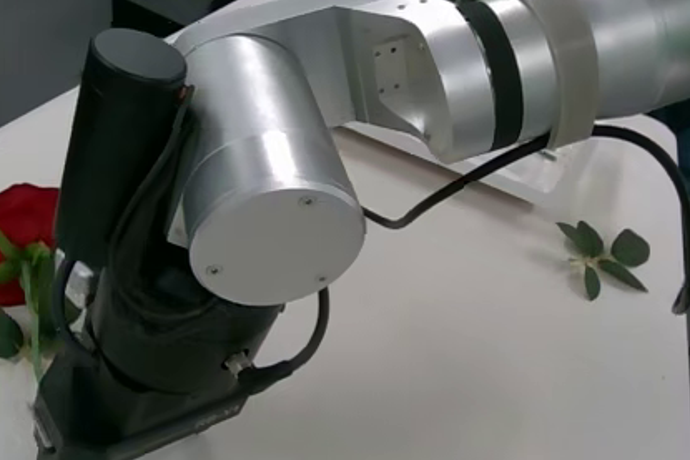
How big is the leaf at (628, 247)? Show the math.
Actual span: about 4.1 cm
Edges: (617, 237), (643, 262)
Span in the image = sqrt((643 - 617)^2 + (262 - 237)^2) = 36 px
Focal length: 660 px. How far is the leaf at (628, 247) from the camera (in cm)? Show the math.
Distance = focal length * actual span / span in the image = 660 * 4.1 / 36 = 75.2 cm
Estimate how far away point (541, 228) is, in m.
0.753
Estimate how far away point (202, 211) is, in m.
0.223
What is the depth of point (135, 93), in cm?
22.8
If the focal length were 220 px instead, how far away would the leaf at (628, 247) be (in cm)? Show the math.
Distance = focal length * actual span / span in the image = 220 * 4.1 / 36 = 25.1 cm
